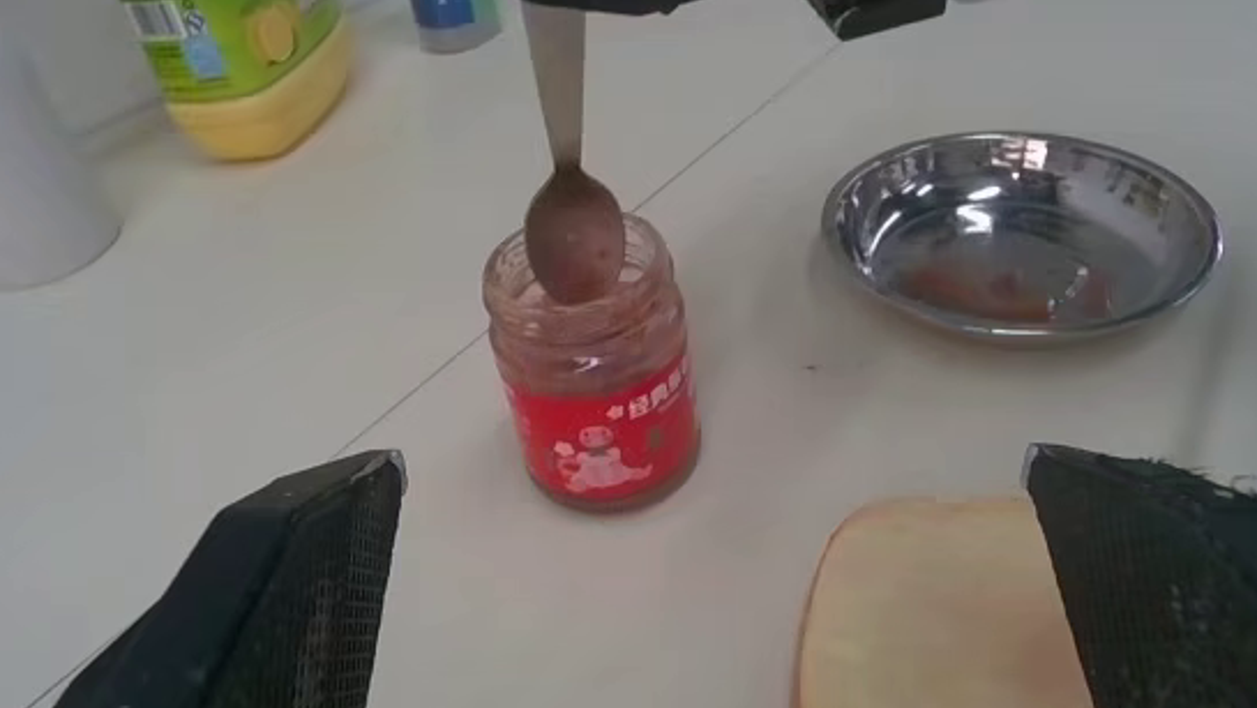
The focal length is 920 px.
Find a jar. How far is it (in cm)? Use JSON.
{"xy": [591, 374], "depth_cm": 24.5}
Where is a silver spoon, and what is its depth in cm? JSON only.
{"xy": [566, 162], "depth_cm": 23.7}
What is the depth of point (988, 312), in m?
0.331
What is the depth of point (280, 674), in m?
0.068
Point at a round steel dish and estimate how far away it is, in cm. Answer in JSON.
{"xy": [872, 206], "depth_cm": 36.7}
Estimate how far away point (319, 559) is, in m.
0.077
